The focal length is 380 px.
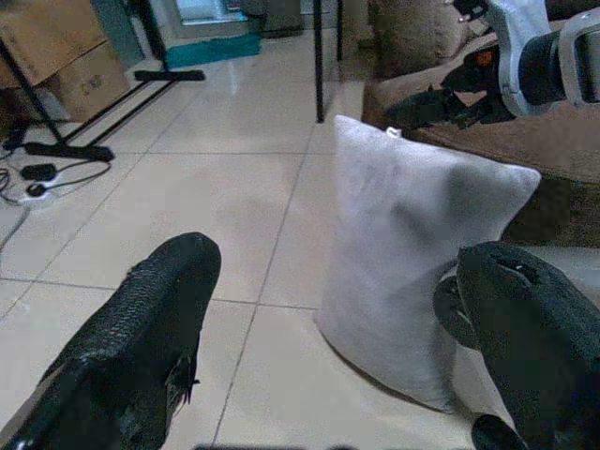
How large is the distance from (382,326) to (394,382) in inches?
4.94

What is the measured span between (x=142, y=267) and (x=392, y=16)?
60.7 centimetres

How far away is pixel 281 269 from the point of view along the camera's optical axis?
33.28 inches

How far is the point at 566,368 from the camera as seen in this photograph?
0.210ft

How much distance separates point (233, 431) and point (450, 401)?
0.348 m

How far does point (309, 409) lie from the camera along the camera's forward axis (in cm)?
62.5

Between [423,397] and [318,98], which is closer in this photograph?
[423,397]

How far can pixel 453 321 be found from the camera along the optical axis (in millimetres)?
426

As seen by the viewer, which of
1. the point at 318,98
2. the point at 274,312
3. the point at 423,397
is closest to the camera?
the point at 423,397

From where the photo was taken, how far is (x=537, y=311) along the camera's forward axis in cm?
7.1

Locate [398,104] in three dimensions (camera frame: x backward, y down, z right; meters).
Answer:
(-0.349, -0.109, 0.086)

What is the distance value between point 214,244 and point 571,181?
48.4 cm

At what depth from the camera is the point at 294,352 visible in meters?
0.701

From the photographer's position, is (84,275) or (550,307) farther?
(84,275)

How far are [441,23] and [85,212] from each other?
3.203ft

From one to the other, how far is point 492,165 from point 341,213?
20.3 centimetres

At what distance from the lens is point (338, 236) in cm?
55.7

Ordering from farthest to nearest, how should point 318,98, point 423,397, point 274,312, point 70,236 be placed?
point 318,98 → point 70,236 → point 274,312 → point 423,397

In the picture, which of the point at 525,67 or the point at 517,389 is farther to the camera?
the point at 525,67

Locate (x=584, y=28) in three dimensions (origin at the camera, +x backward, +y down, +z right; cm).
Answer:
(-22.8, -11.6, 16.6)

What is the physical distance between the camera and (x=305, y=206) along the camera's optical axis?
97.6cm

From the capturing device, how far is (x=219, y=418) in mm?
628

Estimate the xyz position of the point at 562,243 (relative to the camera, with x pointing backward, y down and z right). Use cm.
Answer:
(-51.0, 2.5, 34.4)
